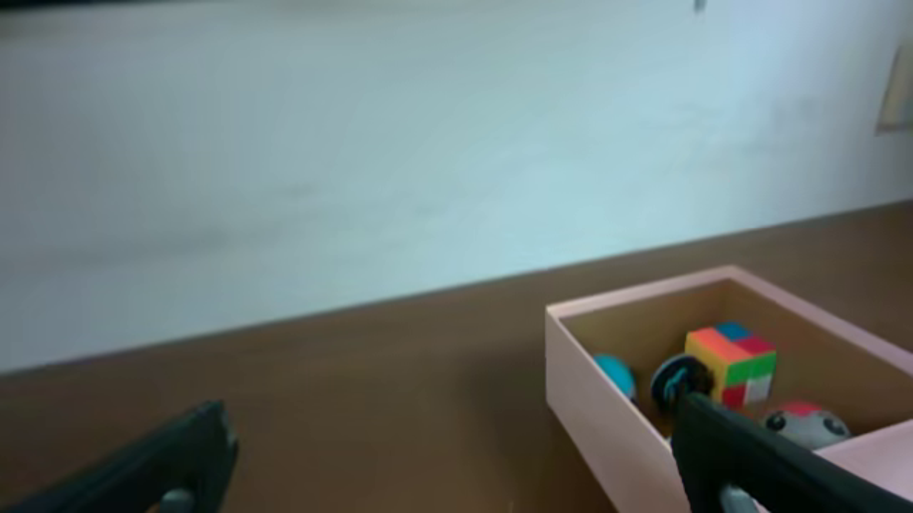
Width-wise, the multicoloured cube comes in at 5 cm.
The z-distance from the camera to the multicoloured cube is 39 cm.
